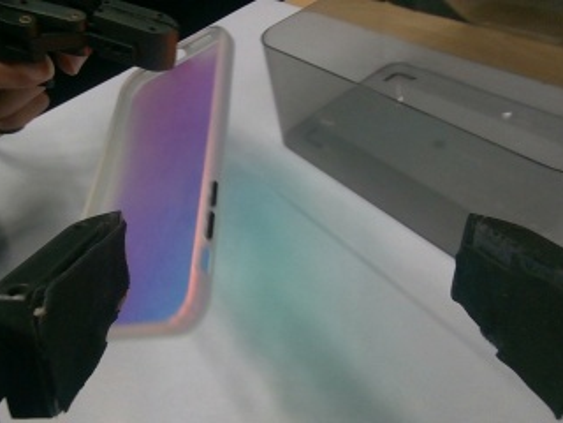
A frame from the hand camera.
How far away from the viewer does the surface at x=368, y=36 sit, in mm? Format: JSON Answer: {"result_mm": 365}
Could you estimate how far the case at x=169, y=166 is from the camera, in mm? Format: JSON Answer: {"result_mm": 158}
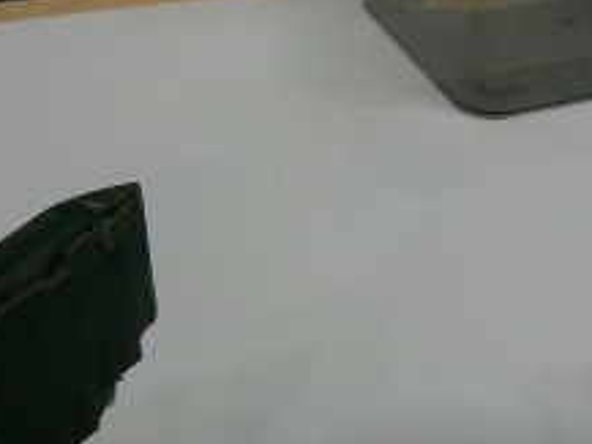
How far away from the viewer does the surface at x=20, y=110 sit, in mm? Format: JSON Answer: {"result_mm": 306}
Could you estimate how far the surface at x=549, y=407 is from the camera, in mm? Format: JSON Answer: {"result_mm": 160}
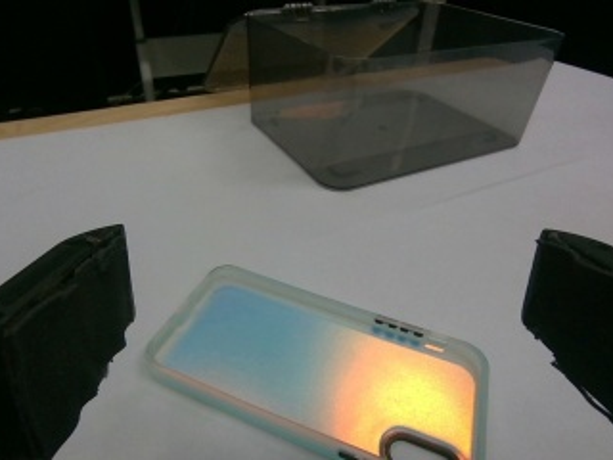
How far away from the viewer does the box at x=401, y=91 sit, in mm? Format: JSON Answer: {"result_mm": 291}
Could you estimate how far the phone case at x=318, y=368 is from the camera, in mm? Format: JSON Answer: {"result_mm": 196}
